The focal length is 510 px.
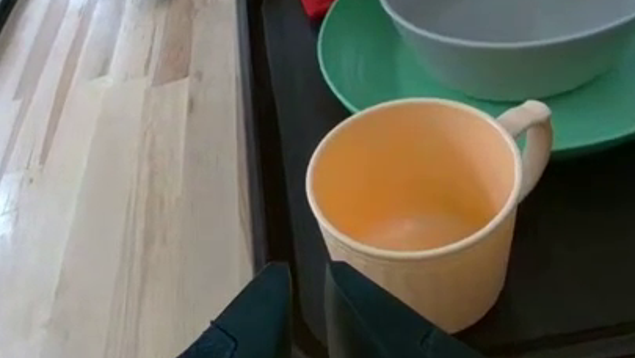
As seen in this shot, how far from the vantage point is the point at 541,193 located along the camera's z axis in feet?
1.00

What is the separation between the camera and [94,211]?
37.7cm

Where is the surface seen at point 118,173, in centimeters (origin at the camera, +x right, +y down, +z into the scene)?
(-16.2, -0.5, 39.9)

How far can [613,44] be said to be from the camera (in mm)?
290

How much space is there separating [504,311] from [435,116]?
105 millimetres

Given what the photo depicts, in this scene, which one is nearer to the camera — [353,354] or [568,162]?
[353,354]

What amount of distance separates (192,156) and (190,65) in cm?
12.7

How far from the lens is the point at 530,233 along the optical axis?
28.9 centimetres

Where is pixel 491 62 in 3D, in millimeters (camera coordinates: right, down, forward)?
(95, -64, 295)

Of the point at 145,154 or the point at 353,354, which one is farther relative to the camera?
the point at 145,154

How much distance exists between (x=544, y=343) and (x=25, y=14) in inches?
28.10

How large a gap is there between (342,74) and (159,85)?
19.6cm

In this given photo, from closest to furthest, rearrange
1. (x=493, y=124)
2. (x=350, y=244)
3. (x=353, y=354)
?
1. (x=353, y=354)
2. (x=350, y=244)
3. (x=493, y=124)

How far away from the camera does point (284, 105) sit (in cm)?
40.4

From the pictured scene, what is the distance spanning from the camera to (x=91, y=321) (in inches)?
12.22

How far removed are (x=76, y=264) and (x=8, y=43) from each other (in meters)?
0.41

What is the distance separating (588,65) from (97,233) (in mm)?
336

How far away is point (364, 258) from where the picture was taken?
0.670ft

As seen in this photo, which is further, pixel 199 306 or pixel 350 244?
pixel 199 306

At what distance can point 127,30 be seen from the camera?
55.5cm

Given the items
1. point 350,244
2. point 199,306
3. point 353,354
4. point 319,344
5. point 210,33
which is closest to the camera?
point 353,354

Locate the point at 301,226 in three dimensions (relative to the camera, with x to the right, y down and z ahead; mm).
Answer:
(-11, 31, 324)

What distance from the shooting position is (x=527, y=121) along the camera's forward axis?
24.4 centimetres
